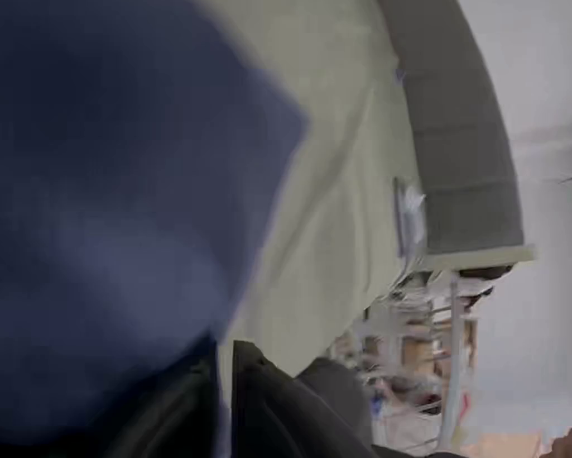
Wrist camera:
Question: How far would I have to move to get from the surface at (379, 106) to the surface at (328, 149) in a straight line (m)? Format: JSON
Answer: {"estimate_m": 0.307}

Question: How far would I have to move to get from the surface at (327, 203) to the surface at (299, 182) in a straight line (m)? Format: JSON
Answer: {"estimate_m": 0.051}

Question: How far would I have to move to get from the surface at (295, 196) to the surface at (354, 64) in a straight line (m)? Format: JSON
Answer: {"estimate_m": 0.300}

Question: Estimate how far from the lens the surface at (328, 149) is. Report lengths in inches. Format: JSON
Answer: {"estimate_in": 11.2}

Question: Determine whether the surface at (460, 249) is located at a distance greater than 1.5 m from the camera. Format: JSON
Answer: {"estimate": false}

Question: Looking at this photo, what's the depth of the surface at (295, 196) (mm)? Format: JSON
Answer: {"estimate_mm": 222}

